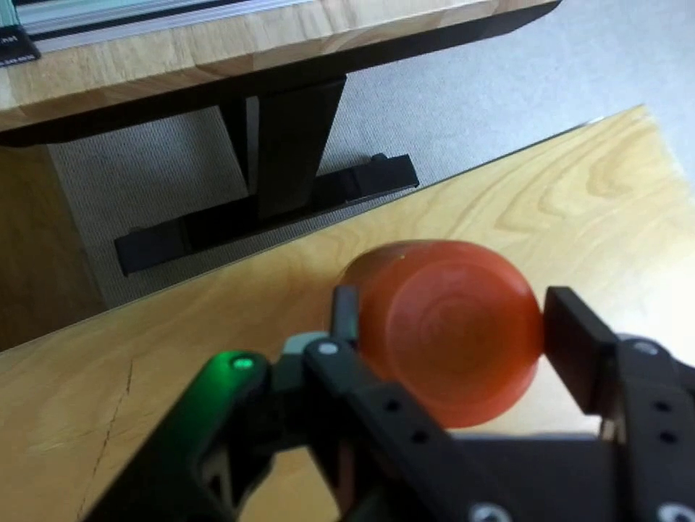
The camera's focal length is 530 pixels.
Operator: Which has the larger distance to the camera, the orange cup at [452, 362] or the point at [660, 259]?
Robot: point at [660, 259]
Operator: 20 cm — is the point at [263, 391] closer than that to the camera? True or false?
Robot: true
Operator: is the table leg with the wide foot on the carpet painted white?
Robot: no, that table leg is black.
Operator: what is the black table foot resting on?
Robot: it's resting on the grey carpet.
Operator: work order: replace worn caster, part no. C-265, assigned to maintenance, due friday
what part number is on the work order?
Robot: C-265
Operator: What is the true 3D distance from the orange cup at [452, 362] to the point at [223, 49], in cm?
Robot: 37.2
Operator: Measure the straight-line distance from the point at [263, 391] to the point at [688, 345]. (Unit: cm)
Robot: 42.1
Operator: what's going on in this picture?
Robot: a black robot gripper has its fingers on either side of a reddish-orange cup-like object over a light wooden surface, with another table and a grey carpet behind.
